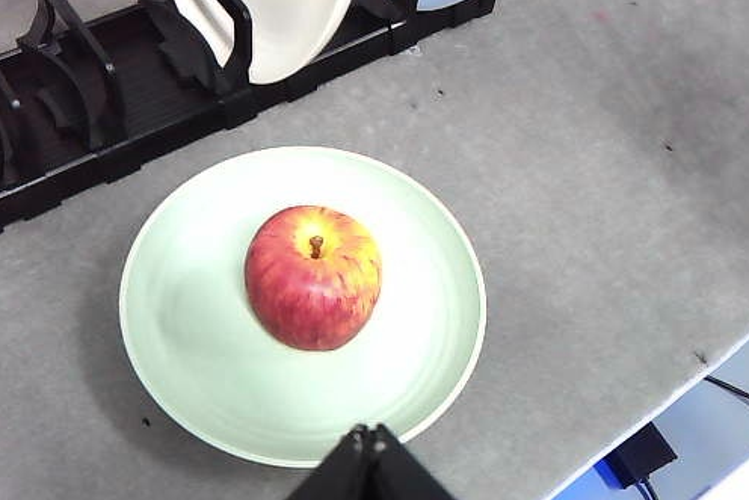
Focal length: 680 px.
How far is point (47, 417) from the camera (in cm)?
35.9
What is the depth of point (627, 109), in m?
0.492
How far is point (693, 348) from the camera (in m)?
0.409
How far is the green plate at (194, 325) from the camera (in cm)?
37.1
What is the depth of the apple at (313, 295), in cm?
35.7
